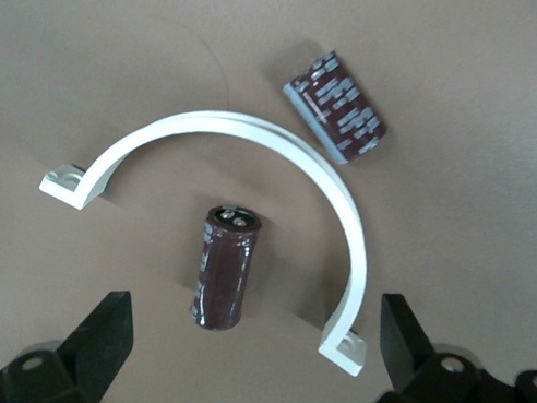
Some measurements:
**Question:** If the gripper visits the white curved bracket and then comes home, is the homeward part of the trip rightward as seen from the wrist camera?
**Answer:** Yes

**Question:** Which edge of the image, right or left, should be trimmed inward to remove the dark cylindrical capacitor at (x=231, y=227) while keeping the white curved bracket?
**Answer:** Right

